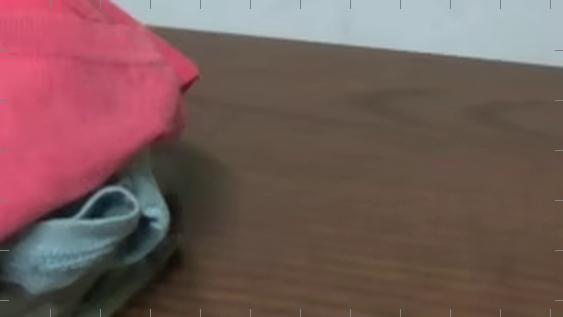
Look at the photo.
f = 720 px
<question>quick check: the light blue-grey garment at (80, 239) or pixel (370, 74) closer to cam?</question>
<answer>the light blue-grey garment at (80, 239)</answer>
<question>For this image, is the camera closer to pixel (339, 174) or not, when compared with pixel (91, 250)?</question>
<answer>no</answer>
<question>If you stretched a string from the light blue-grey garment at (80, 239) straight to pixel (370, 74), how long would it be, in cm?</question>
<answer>33.8 cm</answer>
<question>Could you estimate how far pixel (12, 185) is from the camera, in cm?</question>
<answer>25.3 cm</answer>
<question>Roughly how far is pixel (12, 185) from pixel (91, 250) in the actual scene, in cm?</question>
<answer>3.6 cm</answer>
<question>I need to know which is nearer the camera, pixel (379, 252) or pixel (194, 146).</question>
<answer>pixel (379, 252)</answer>
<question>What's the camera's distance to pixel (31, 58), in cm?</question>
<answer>28.2 cm</answer>
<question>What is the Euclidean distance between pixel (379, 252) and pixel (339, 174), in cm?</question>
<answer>7.6 cm</answer>
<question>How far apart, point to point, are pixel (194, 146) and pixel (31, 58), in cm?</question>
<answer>19.5 cm</answer>
